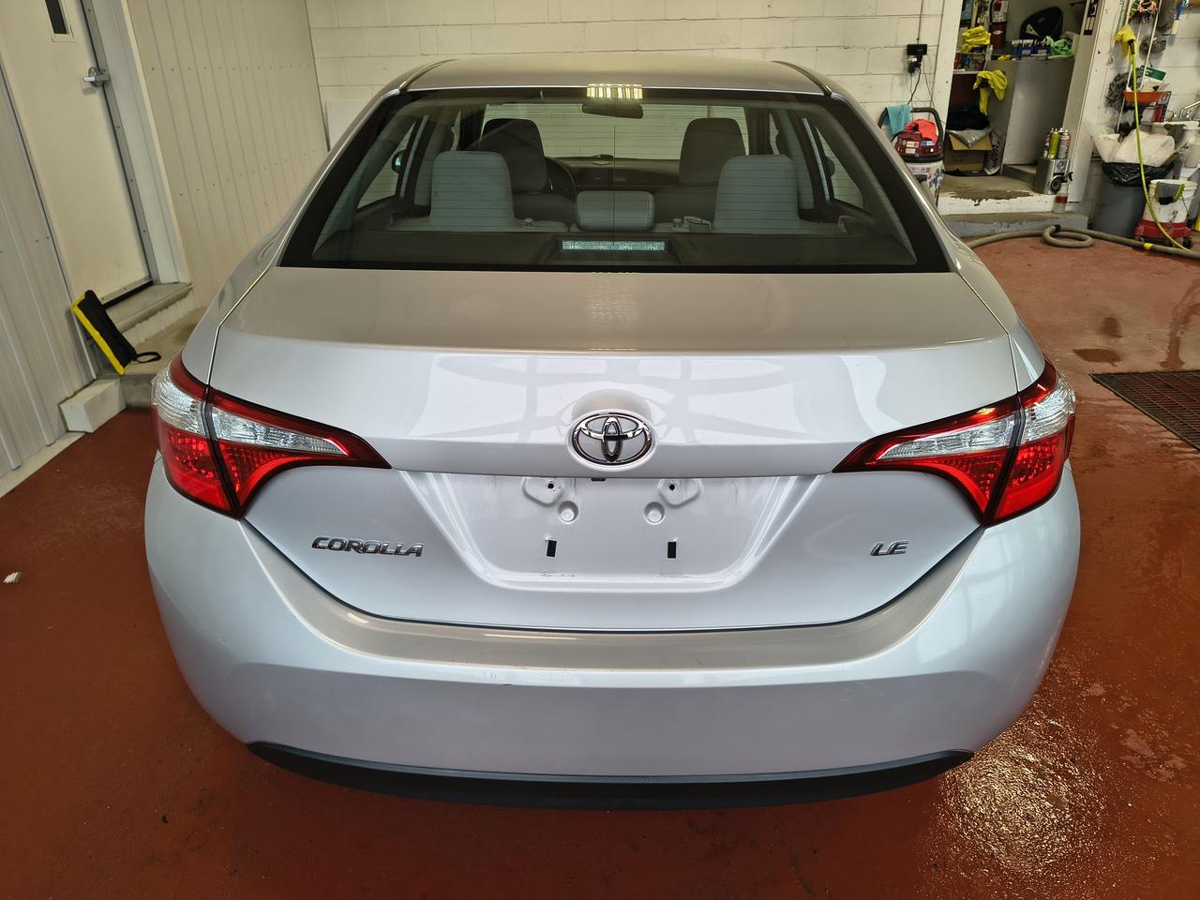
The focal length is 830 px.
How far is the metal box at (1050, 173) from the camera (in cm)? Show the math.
Edge pixels: (1043, 157), (1043, 194)
Actual span ~ 31.2 cm
Apparent span = 194 - 157 = 37 px
Depth = focal length * actual span / apparent span = 830 * 31.2 / 37 = 699.9 cm
